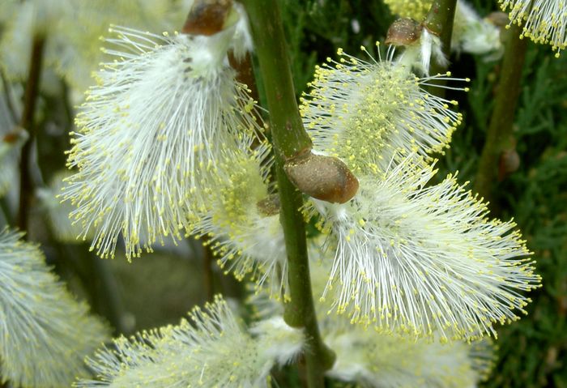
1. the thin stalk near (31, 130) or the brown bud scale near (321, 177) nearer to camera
the brown bud scale
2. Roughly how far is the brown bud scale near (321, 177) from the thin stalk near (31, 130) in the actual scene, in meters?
0.090 m
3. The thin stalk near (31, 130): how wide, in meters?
0.003 m
